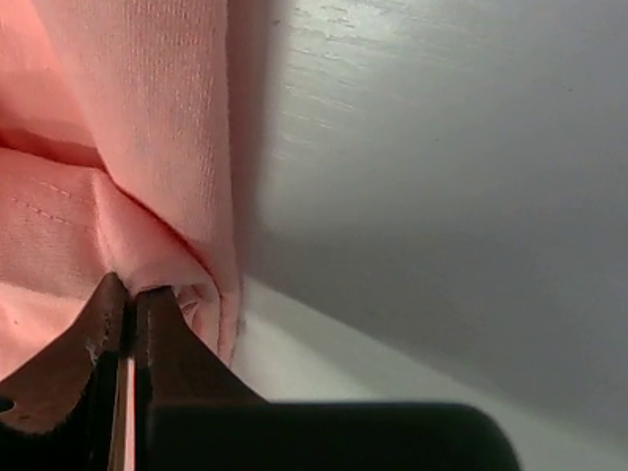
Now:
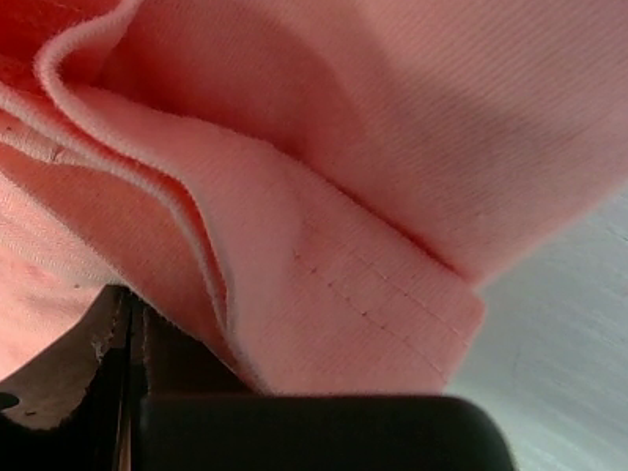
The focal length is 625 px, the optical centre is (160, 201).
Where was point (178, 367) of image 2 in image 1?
on the gripper
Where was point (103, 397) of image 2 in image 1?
on the gripper
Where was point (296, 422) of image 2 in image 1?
on the gripper
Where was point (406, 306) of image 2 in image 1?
out of view
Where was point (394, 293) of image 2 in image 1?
out of view
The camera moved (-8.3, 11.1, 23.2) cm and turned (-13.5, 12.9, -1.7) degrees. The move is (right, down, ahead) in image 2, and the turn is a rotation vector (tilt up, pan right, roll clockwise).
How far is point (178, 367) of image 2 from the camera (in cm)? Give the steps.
Match in image 1: it moves with the camera, so can't triangulate
Depth by eye ≈ 8.8 cm
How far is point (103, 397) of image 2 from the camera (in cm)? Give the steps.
Match in image 1: it moves with the camera, so can't triangulate
Depth by eye ≈ 7.8 cm
